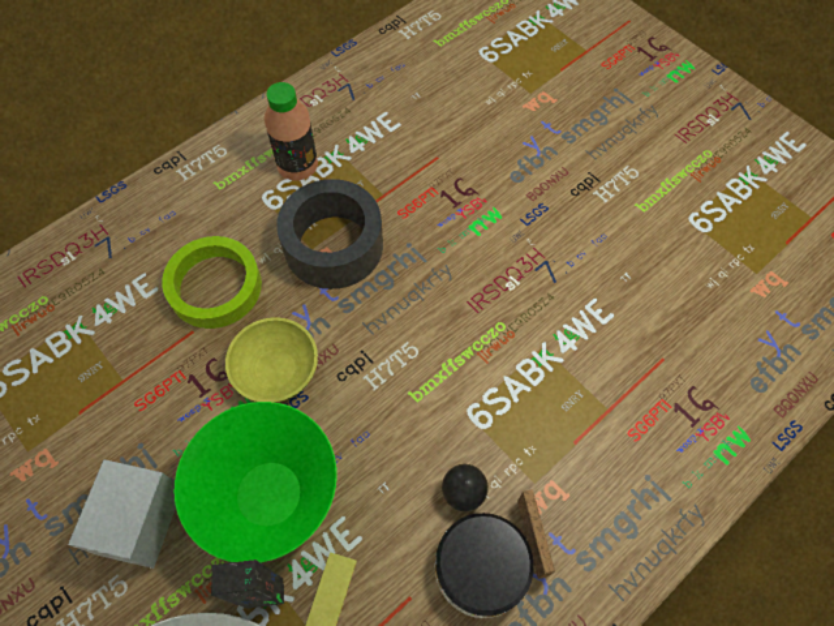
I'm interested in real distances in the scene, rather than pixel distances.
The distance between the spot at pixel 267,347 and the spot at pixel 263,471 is 13 centimetres.
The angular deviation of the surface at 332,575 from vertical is 90 degrees.
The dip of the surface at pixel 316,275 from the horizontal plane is 90 degrees.
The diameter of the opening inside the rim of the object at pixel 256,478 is 14 centimetres.
